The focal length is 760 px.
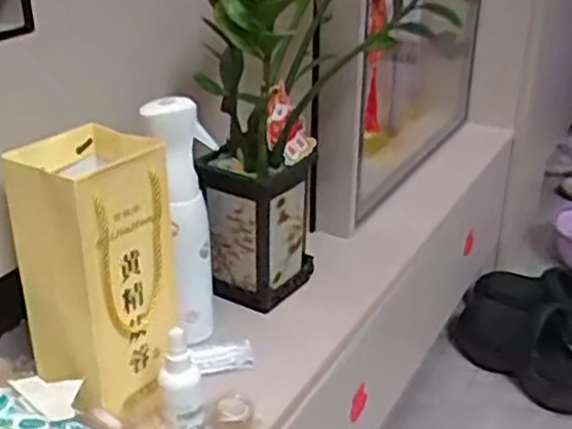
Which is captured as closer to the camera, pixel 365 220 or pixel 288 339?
pixel 288 339

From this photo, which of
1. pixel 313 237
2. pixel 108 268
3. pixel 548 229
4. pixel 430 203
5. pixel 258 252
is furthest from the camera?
pixel 548 229

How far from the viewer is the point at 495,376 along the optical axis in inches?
52.62

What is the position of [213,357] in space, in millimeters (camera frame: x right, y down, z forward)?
(-79, 155, 822)

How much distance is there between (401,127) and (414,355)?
0.47 metres

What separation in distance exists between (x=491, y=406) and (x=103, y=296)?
0.84 metres

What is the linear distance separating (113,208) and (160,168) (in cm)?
5.7

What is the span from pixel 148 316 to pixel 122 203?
0.408 ft

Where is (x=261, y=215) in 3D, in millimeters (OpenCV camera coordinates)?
(-29, 1, 883)

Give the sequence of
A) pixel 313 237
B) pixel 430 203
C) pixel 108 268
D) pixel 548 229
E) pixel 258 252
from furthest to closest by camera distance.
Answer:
pixel 548 229 → pixel 430 203 → pixel 313 237 → pixel 258 252 → pixel 108 268

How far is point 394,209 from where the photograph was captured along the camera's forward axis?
117.7 cm

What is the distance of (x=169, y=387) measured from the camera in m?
0.67

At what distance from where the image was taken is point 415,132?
1.43m

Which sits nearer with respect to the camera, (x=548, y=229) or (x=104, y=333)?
(x=104, y=333)

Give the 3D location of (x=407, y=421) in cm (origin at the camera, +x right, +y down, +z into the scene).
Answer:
(20.3, 34.7, 128.4)

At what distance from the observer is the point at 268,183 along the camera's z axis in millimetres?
866

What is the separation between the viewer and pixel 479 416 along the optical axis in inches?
50.34

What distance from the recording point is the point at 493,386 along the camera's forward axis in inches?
52.13

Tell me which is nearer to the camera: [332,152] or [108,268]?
[108,268]

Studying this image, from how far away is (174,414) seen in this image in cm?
67.9

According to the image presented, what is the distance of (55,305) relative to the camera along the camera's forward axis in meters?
0.68

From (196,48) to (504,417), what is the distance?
807 millimetres

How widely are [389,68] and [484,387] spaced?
0.57 m
